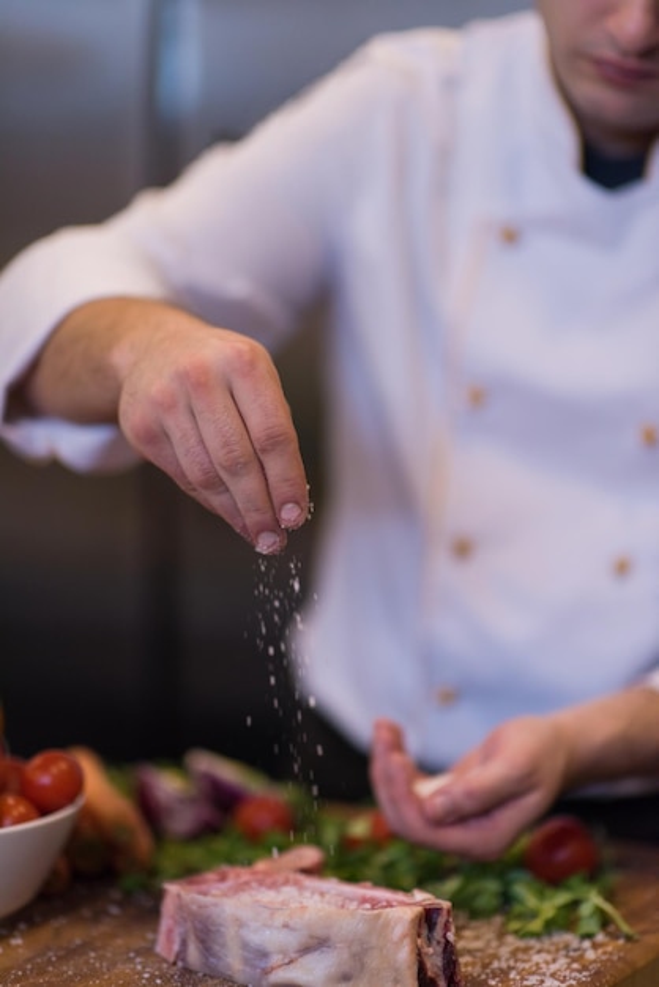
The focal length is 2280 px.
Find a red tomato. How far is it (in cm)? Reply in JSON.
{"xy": [560, 850], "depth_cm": 154.0}
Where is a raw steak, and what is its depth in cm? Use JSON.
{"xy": [308, 932], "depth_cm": 133.7}
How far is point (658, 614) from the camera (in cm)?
164.8
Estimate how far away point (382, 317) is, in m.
1.763
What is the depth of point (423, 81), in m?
1.759
